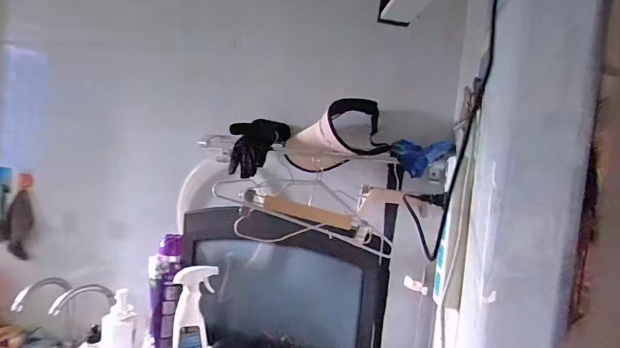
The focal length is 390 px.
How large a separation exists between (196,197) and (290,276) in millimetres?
343

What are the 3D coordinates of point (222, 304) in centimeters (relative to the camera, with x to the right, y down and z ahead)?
(-25.2, 37.9, 111.9)

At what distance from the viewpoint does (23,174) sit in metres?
1.34

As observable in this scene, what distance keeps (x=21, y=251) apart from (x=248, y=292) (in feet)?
2.80

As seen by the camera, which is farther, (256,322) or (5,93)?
(5,93)

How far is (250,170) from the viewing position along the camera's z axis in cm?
90.6

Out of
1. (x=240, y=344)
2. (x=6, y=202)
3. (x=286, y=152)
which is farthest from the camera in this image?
(x=6, y=202)

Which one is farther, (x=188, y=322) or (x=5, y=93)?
(x=5, y=93)

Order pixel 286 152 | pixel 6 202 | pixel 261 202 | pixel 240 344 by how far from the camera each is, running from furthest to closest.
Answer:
pixel 6 202
pixel 240 344
pixel 286 152
pixel 261 202

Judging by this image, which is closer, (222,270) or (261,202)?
(261,202)

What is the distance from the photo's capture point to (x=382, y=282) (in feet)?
3.09

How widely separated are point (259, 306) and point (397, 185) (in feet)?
1.74

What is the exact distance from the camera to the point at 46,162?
4.474 feet

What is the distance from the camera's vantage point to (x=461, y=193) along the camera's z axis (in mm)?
558

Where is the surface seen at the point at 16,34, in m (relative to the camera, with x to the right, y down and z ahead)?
(-1.025, -0.488, 1.348)

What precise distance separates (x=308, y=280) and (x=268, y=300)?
0.487ft

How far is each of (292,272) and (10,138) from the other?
109.8 cm

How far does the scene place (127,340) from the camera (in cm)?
93.9

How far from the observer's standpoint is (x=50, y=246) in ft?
4.46

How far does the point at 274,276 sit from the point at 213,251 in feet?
0.61

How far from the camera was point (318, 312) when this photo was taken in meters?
0.99

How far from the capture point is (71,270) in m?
1.37

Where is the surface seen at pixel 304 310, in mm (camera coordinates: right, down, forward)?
(-14, 360, 1021)
